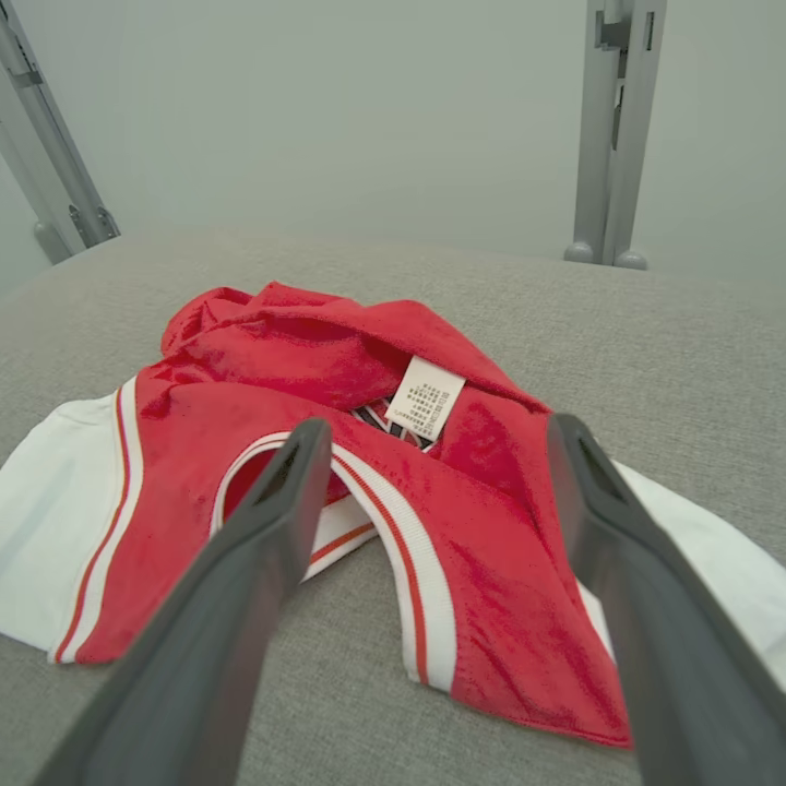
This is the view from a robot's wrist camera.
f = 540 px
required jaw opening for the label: 2.6 cm.
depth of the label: 24.6 cm.
